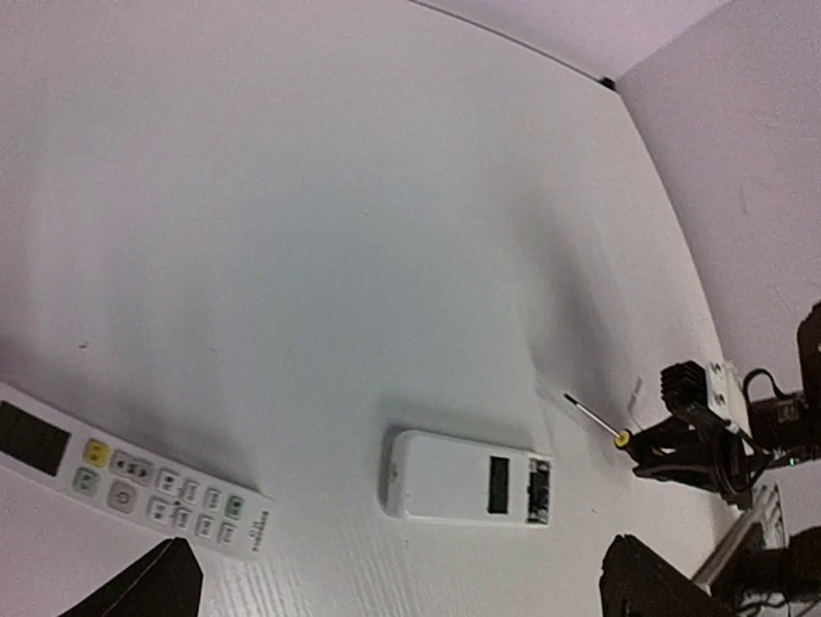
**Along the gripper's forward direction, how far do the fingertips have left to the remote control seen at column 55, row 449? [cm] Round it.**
7

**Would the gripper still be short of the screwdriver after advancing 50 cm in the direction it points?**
no

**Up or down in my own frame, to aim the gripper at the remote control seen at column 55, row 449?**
down

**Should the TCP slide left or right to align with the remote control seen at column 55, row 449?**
left

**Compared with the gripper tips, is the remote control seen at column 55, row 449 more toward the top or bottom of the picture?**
top

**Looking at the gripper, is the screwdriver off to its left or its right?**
right

